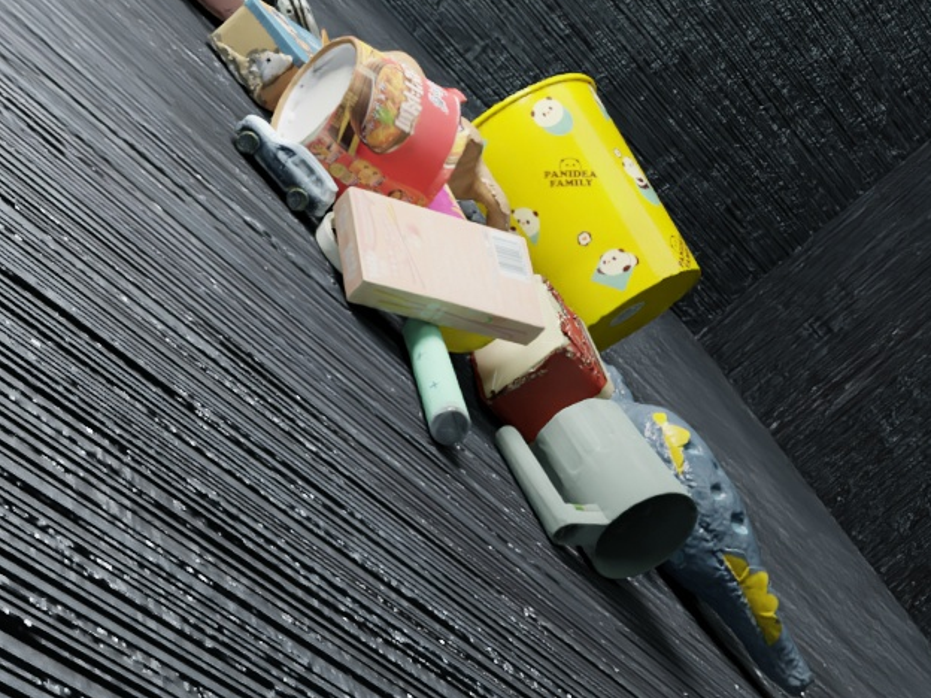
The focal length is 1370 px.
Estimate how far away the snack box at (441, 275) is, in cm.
97.2
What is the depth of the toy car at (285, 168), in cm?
99.0
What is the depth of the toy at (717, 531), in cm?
117.3
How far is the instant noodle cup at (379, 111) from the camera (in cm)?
108.1
